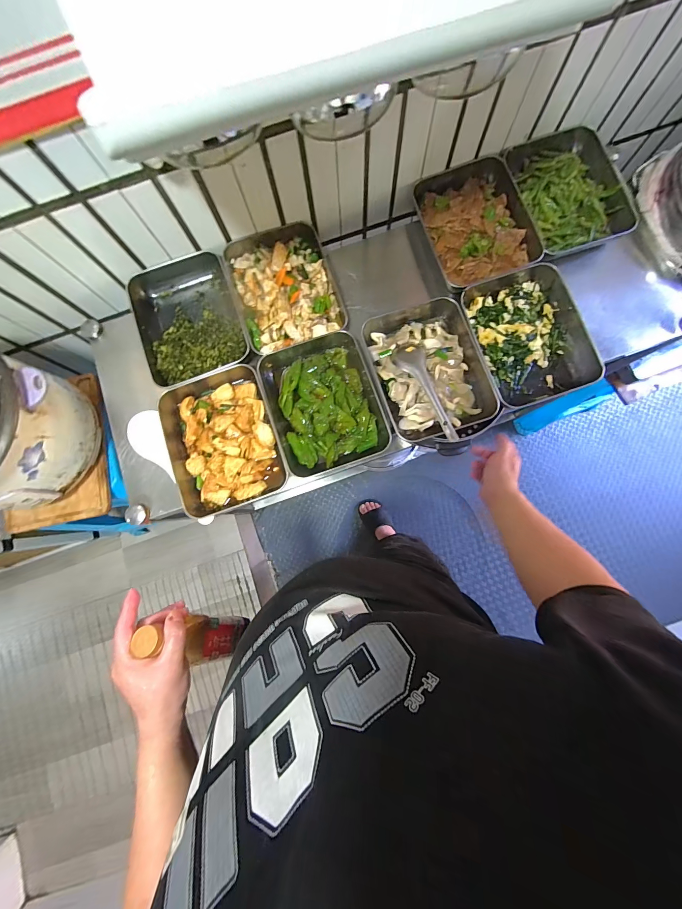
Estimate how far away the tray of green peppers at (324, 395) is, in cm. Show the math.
Edges: (300, 343), (344, 465)
True size ≈ 26.1 cm
Size in pixels = √((344 − 300)² + (465 − 343)²) = 130 px
Focal length ≈ 330 px
Distance = focal length × true size / size in pixels = 330 × 26.1 / 130 = 66.3 cm
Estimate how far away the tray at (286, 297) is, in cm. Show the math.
Edges: (267, 230), (304, 341)
True size ≈ 23.2 cm
Size in pixels = √((304 − 267)² + (341 − 230)²) = 117 px
Distance = focal length × true size / size in pixels = 330 × 23.2 / 117 = 65.4 cm
